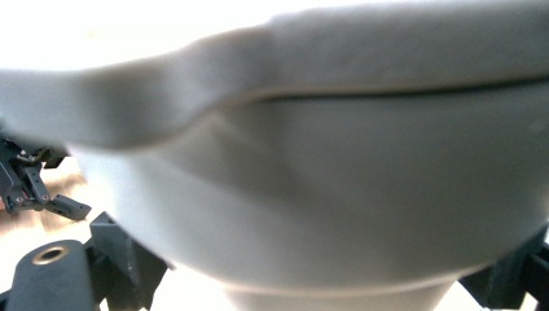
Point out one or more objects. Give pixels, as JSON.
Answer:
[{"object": "cup wall", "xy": [324, 195]}]

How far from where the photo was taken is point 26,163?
0.324 metres

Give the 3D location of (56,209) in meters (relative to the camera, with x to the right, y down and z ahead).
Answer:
(-0.259, 0.064, 0.332)

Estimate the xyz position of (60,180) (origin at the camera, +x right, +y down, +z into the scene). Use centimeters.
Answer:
(-30.2, 3.6, 39.4)

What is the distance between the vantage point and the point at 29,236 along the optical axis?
32.2cm

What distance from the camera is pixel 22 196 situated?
31.2 cm

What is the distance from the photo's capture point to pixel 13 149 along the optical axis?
32.4cm

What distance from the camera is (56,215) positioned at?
0.349 meters

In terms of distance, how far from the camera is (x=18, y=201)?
1.013 ft

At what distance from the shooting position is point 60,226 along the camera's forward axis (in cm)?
33.5

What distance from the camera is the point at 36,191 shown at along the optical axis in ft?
1.039
